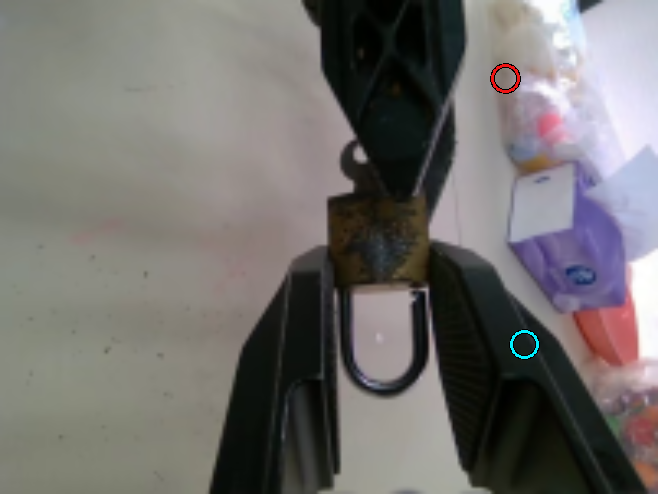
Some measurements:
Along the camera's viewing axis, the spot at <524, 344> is 63mm out.
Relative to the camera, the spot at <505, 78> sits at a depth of 470mm.
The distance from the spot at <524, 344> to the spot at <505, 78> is 489mm.
